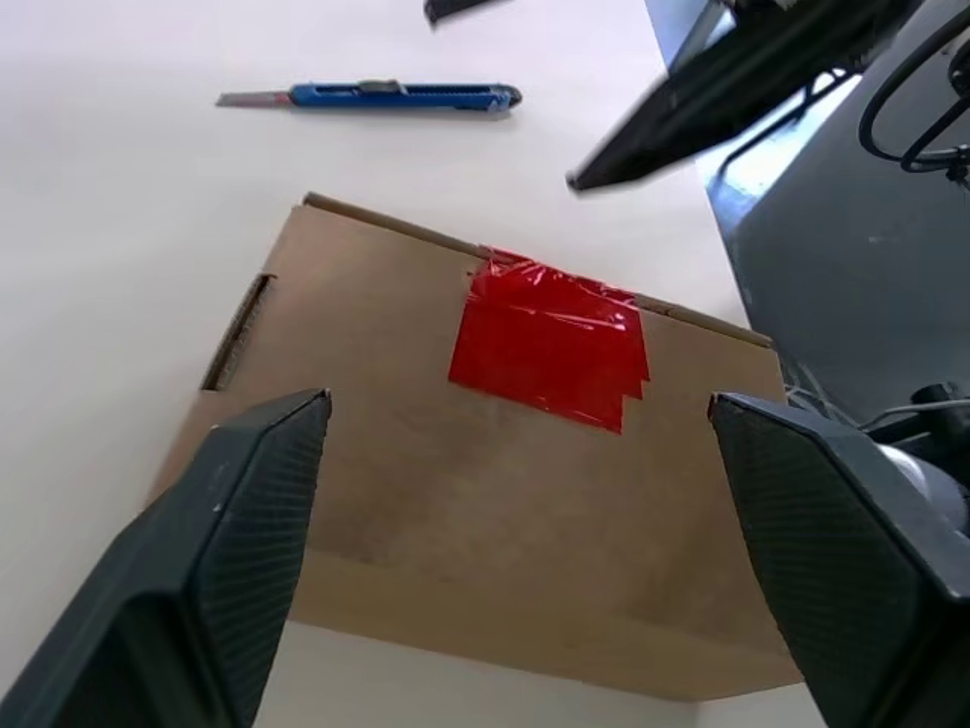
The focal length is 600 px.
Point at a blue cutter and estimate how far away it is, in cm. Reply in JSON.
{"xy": [400, 97], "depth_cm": 27.7}
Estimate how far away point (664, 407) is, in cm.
14.7
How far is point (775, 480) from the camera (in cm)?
8.2
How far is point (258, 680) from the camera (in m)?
0.071
